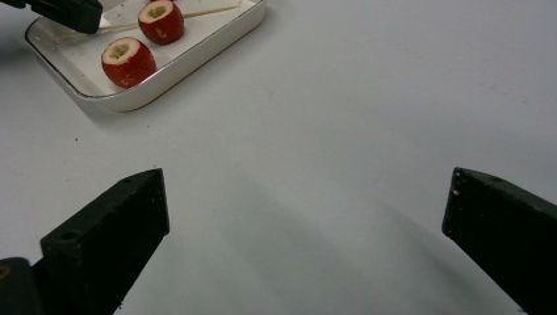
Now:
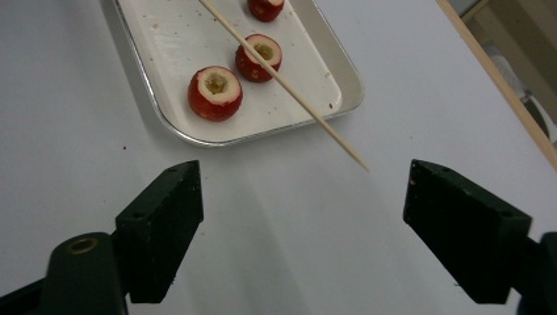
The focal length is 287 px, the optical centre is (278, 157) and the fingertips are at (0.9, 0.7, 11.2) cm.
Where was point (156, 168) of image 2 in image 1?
[106, 148]
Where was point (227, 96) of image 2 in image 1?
[129, 53]
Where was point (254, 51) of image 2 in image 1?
[148, 16]
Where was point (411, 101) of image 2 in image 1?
out of view
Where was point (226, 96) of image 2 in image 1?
[128, 53]
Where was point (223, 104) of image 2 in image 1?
[128, 60]
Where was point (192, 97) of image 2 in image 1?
[106, 72]
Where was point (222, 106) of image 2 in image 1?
[128, 63]
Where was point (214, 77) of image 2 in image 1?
[117, 48]
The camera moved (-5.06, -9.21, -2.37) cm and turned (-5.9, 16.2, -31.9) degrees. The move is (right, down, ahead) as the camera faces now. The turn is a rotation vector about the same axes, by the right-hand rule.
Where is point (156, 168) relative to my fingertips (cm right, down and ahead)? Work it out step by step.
In image 1: (106, 148)
Lens distortion: small
Corrected for the turn = (106, 148) rotated by (5.9, -16.2, 31.9) degrees = (18, -28)
Shift in y = -28 - 168 = -196 px
Pixels from centre = -28 - 157 = -185 px
Depth = (focal length × move down - pixels from centre × move ahead) / shift = (287 × (-9.21) - (-185) × (-2.37)) / (-196) = (-2643.27 - 438.45) / (-196) = -3081.72 / (-196) = 15.7 cm
Right of the camera = (x - centre x) × depth / focal length = (156 - 278) × 15.7 / 287 = -6.7 cm
Down from the camera = (y - centre y) × depth / focal length = (168 - 157) × 15.7 / 287 = 0.6 cm
Offset = (right, down, depth) - fingertips = (-6.7, 0.6, 15.7) - (0.9, 0.7, 11.2) = (-7.6, -0.1, 4.5) cm
Between the fingers? no
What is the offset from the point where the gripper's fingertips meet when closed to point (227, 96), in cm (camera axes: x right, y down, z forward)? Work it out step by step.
In image 1: (129, 53)
Lens distortion: small
Corrected for the turn = (129, 53) rotated by (5.9, -16.2, 31.9) degrees = (111, -110)
Shift in y = -110 - 96 = -206 px
Pixels from centre = -110 - 157 = -267 px
Depth = (focal length × move down - pixels from centre × move ahead) / shift = (287 × (-9.21) - (-267) × (-2.37)) / (-206) = (-2643.27 - 632.79) / (-206) = -3276.06 / (-206) = 15.9 cm
Right of the camera = (x - centre x) × depth / focal length = (227 - 278) × 15.9 / 287 = -2.8 cm
Down from the camera = (y - centre y) × depth / focal length = (96 - 157) × 15.9 / 287 = -3.4 cm
Offset = (right, down, depth) - fingertips = (-2.8, -3.4, 15.9) - (0.9, 0.7, 11.2) = (-3.7, -4.1, 4.7) cm
Between the fingers? no
